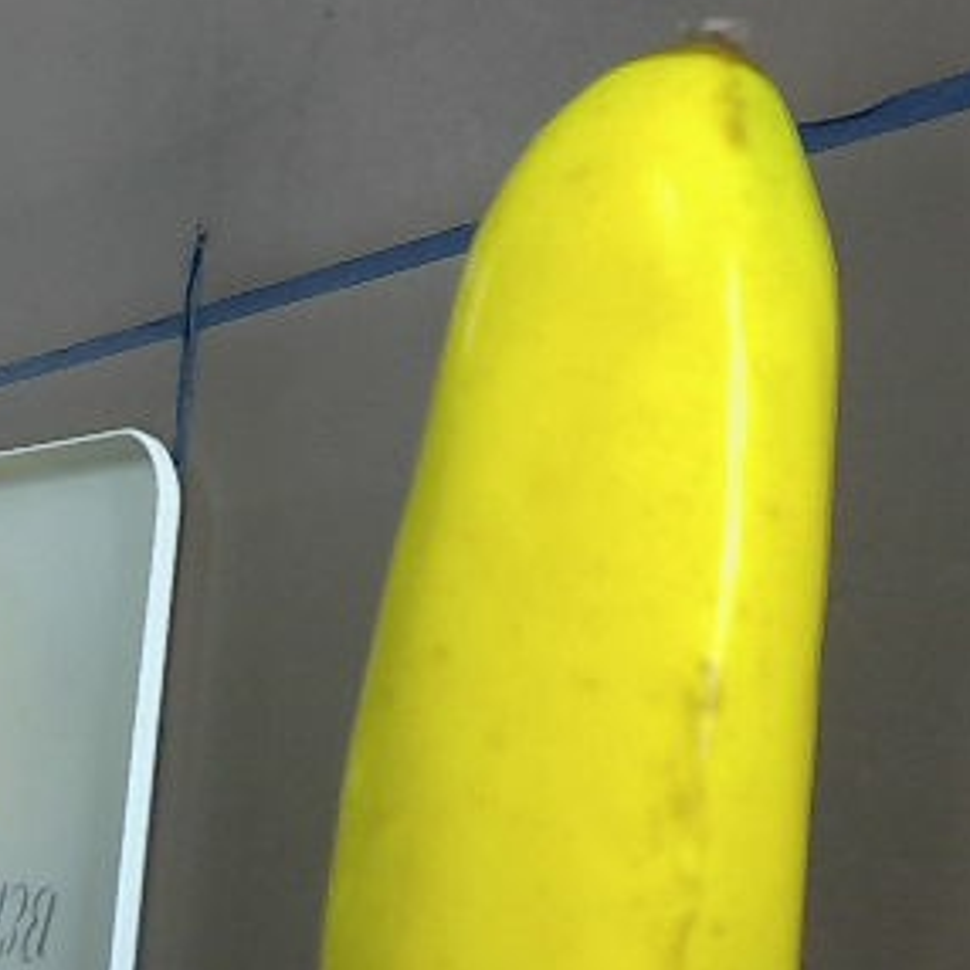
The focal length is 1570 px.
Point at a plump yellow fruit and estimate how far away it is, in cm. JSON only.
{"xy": [571, 863], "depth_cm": 11.4}
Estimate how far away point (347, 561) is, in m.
0.536
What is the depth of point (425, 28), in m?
0.564
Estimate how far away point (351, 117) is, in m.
0.586
